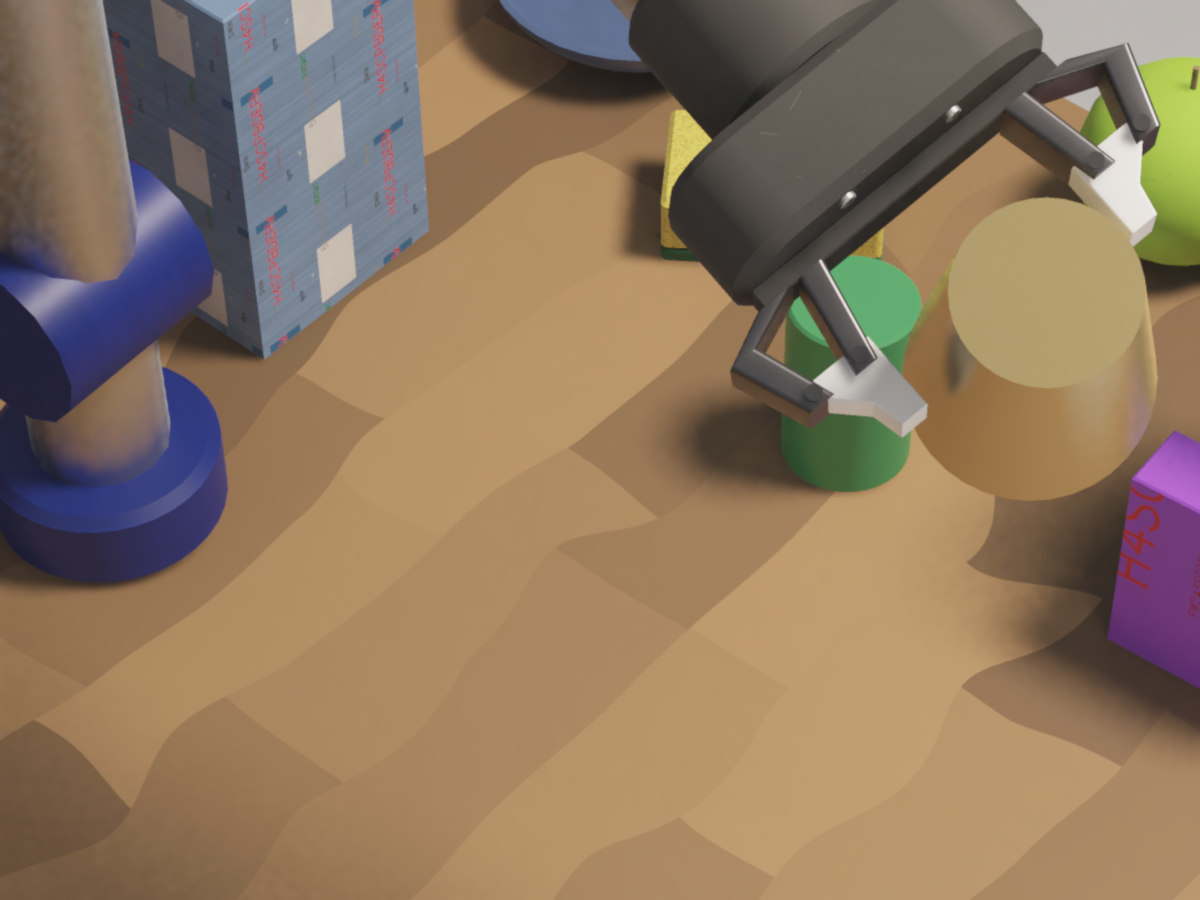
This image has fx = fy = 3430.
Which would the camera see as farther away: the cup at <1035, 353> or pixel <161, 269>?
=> pixel <161, 269>
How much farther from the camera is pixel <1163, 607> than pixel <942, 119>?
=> 31.9 centimetres
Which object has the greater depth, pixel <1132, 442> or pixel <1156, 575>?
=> pixel <1156, 575>
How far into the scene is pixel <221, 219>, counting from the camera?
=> 125.9 centimetres
